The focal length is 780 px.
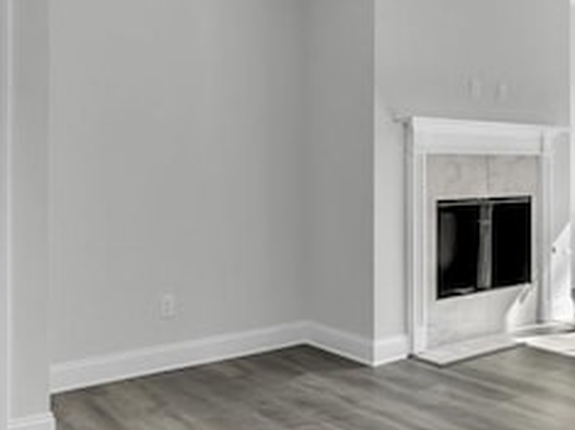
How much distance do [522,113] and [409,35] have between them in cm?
120

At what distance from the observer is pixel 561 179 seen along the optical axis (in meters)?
5.77

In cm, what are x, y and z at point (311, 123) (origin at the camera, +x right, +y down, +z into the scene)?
(17, -59, 505)

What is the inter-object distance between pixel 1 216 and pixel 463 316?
285 cm

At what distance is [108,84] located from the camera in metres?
4.43

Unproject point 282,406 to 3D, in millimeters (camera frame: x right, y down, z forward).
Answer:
(5, 909, 3907)

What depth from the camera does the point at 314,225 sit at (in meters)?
5.07

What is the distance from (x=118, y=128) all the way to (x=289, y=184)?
112cm

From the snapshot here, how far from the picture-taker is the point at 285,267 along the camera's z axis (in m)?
5.06

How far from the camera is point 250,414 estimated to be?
383cm

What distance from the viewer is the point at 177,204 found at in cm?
468

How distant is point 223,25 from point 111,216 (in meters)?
1.28

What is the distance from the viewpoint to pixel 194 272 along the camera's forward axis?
4745 mm

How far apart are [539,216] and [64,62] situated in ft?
10.6

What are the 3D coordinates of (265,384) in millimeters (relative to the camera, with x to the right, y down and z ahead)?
(-83, 878, 4283)

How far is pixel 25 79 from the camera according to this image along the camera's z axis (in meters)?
3.41

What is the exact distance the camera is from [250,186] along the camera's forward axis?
491 centimetres

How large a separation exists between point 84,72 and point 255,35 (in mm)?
1051
